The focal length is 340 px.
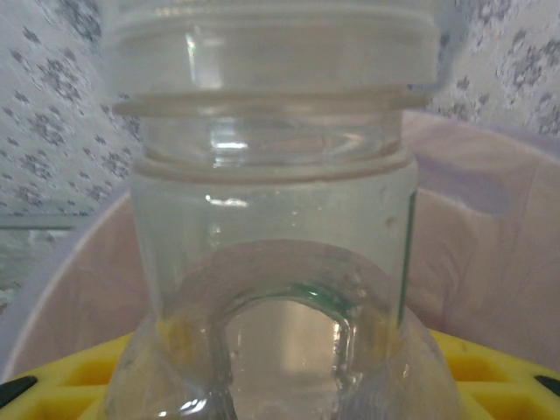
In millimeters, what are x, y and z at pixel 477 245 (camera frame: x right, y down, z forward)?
(121, 22, 210)

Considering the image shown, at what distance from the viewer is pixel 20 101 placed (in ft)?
1.225

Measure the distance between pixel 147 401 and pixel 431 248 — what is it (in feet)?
0.733

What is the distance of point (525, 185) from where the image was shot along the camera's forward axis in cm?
16.5

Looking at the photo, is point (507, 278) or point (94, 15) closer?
point (507, 278)

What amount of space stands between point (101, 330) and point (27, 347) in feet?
0.125

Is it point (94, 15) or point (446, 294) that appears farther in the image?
point (94, 15)

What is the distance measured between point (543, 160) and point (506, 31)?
200 mm

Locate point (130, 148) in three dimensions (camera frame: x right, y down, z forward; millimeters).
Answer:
(-189, -78, 427)

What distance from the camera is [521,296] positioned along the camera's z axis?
0.653 feet

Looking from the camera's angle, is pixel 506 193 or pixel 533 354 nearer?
pixel 506 193

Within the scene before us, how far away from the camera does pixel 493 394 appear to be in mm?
57

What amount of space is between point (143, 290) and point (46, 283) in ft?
0.183

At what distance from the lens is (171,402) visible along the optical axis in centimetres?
6.2

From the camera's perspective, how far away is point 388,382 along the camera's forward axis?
2.64 inches

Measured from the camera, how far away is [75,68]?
33.7 cm

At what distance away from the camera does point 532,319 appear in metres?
0.198
